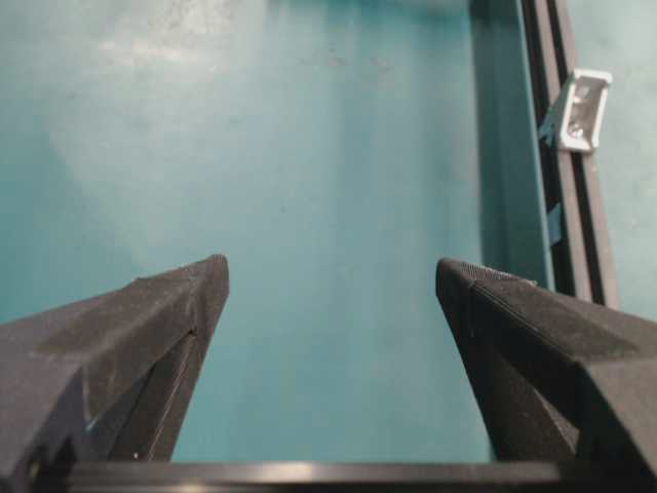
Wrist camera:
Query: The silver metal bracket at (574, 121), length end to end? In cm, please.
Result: 3.8 centimetres
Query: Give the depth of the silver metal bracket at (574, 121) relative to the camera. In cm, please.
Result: 32.5 centimetres
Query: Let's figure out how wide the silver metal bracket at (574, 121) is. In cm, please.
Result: 2.3 centimetres
